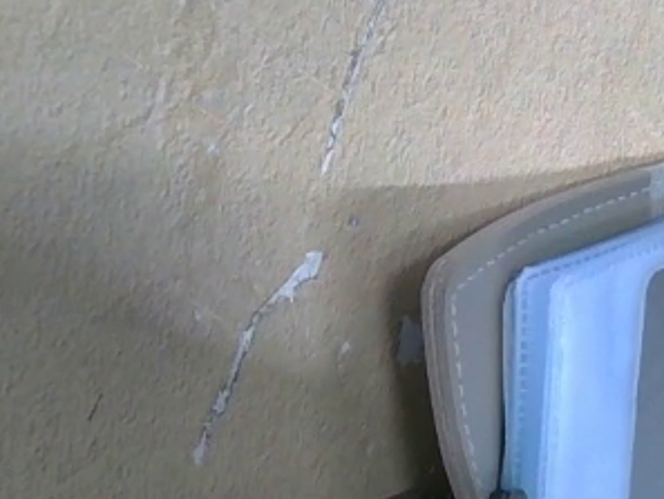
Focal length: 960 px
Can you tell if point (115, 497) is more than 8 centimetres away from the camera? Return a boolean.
True
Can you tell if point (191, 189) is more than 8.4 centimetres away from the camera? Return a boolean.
True
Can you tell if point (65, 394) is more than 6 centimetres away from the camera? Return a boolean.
True
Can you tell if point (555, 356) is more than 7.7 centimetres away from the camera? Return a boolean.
True
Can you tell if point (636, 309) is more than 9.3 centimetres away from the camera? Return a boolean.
True
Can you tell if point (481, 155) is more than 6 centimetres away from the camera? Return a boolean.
True
